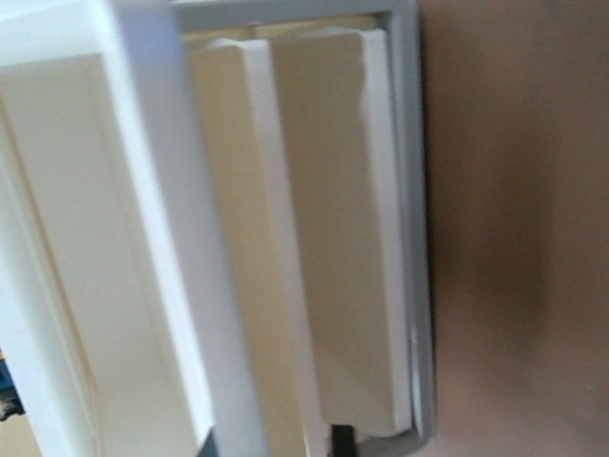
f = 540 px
Query: Relative to the camera, is pixel (421, 89) nearer than pixel (231, 8)?
Result: No
Query: Which one is more distant from the lens: pixel (513, 203) or pixel (345, 159)?
Result: Pixel (345, 159)
Query: What's the length of the vector from pixel (598, 417) to pixel (231, 8) in m?
Result: 0.234 m
Query: I'd like to know which is nearer the camera: pixel (221, 425) or pixel (267, 82).
Result: Pixel (221, 425)
